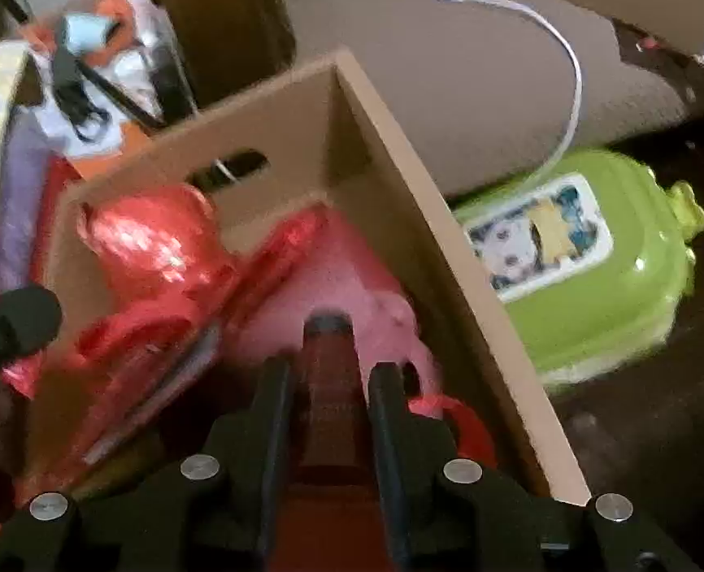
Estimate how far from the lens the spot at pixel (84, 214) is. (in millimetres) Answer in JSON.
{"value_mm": 326}
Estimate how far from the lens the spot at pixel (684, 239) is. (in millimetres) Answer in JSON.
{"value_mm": 413}
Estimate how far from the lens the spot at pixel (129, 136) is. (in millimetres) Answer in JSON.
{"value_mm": 520}
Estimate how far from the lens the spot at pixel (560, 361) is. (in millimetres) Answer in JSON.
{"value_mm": 443}
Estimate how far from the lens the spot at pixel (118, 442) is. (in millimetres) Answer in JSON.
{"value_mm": 183}
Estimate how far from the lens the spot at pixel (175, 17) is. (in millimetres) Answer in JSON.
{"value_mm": 339}
